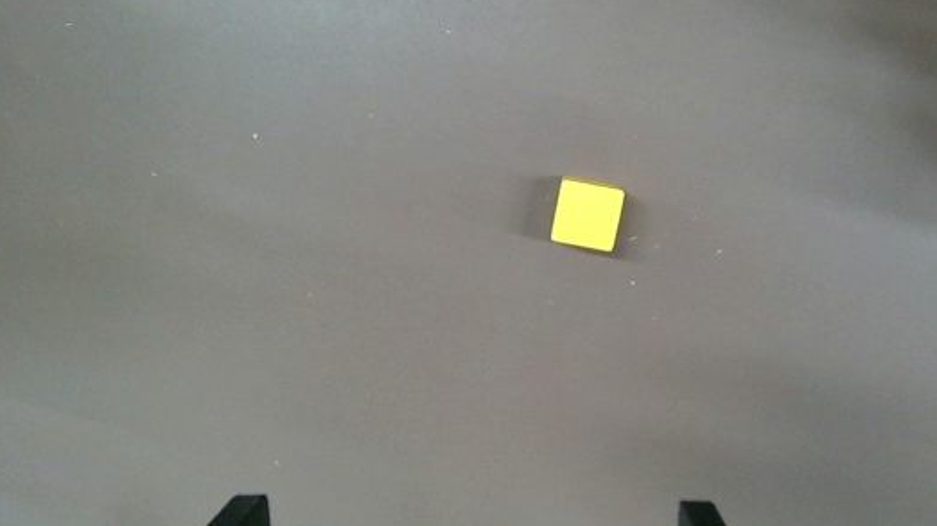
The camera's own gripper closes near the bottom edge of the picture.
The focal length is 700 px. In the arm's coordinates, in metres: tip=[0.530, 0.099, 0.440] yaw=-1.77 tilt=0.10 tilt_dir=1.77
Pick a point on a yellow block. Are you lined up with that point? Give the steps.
Yellow block: pixel (587, 212)
Spot straight below the gripper: (557, 253)
Offset right in the picture ≈ 0.025 m
Offset up in the picture ≈ 0.038 m
Picture right, in the arm's axes = (cos(yaw), sin(yaw)) = (cos(-1.77), sin(-1.77)) = (-0.198, -0.980)
Picture up, in the arm's axes = (-sin(yaw), cos(yaw)) = (0.980, -0.198)
Move = offset right * picture right + offset up * picture up = 0.025 * (-0.198, -0.980) + 0.038 * (0.980, -0.198) = (0.032, -0.032) m
Goal = tip + move = (0.530, 0.099) + (0.032, -0.032) = (0.562, 0.067) m
Length of the move = sqrt(0.032^2 + (-0.032)^2) = 0.045 m
Lined up (within 0.02 m)? 0.045 >= 0.02, so no
